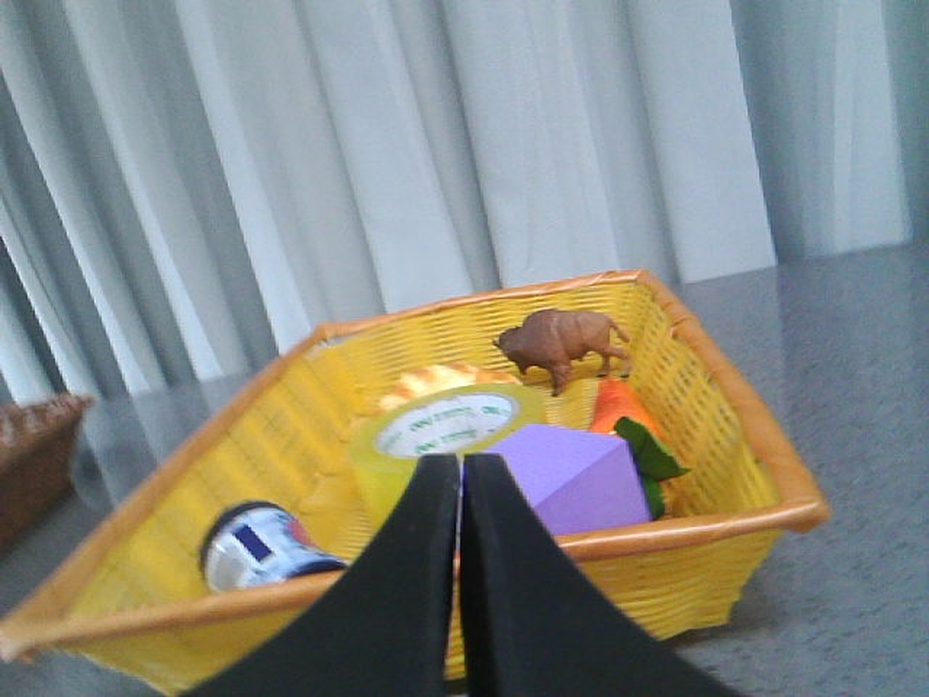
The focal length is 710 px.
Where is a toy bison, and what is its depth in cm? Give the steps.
Position in the image: (553, 337)
Edges: (515, 363), (622, 329)
Apparent span = √((622 - 515)² + (363 - 329)²) = 112 px
True span ≈ 8.0 cm
Distance from the camera = focal length × true span / apparent span = 710 × 8.0 / 112 = 50.7 cm
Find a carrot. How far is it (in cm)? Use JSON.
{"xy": [617, 400], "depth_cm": 40.1}
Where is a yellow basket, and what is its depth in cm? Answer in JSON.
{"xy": [741, 461], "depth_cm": 27.8}
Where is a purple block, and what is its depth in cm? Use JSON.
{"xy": [575, 475], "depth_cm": 27.4}
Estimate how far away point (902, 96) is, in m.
0.68
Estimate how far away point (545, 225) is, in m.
0.74
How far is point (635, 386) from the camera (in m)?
0.48
